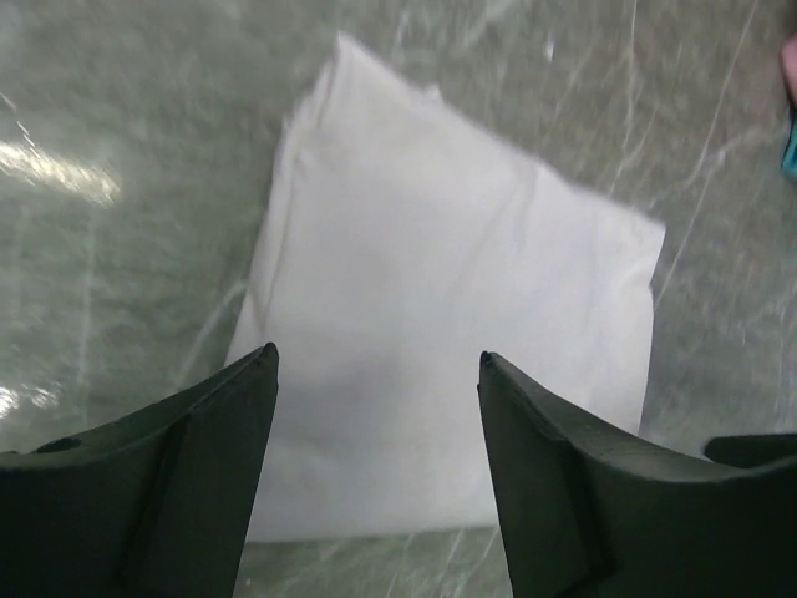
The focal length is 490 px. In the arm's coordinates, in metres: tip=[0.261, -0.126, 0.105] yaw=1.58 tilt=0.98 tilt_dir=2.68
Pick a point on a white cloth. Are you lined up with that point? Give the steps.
White cloth: pixel (421, 246)
Where the gripper would land if it went straight down: (283, 333)
Gap right in the picture ≈ 0.068 m
Gap up in the picture ≈ 0.041 m
Picture right, in the arm's axes = (cos(yaw), sin(yaw)) = (cos(1.58), sin(1.58)) = (-0.009, 1.000)
Picture up, in the arm's axes = (-sin(yaw), cos(yaw)) = (-1.000, -0.009)
Move = gap right × picture right + gap up × picture up = 0.068 × (-0.009, 1.000) + 0.041 × (-1.000, -0.009) = (-0.042, 0.068) m
Target = tip + move = (0.261, -0.126) + (-0.042, 0.068) = (0.219, -0.058) m
Distance to move = √((-0.042)² + 0.068²) = 0.080 m
Lined up (within 0.02 m)? 0.080 ≥ 0.02, so no
